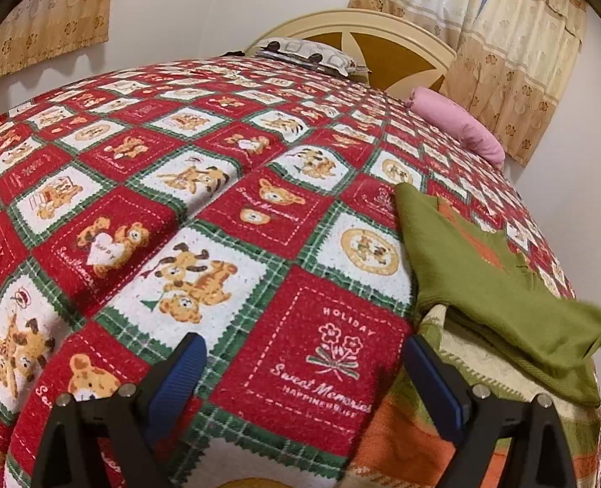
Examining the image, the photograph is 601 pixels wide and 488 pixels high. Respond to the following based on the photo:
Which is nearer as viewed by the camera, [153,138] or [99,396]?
[99,396]

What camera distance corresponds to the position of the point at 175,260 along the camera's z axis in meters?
0.138

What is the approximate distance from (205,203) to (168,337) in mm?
121

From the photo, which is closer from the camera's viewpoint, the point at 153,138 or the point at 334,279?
the point at 334,279

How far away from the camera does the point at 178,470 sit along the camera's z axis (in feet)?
0.204

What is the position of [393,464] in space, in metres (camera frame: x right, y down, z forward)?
(0.041, 0.094, 0.076)

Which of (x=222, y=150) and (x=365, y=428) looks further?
(x=222, y=150)

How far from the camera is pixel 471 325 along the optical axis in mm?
150

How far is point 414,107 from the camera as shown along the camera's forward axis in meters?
0.970

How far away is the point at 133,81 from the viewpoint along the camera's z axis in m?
0.422

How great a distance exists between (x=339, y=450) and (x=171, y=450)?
0.072m

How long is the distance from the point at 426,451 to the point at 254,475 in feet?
0.263

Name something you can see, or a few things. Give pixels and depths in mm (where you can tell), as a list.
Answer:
- pink pillow (458, 126): 927 mm
- patterned pillow (306, 54): 1108 mm
- quilt (226, 214): 180 mm
- cream headboard (377, 33)
- plain green sleeve (491, 286): 185 mm

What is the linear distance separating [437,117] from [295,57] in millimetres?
784

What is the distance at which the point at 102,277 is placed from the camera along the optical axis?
0.121 meters

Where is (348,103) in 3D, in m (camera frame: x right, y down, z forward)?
(0.136, -0.407, 0.654)

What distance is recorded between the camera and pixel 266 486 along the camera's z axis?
0.221 feet

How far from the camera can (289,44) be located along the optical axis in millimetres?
1122
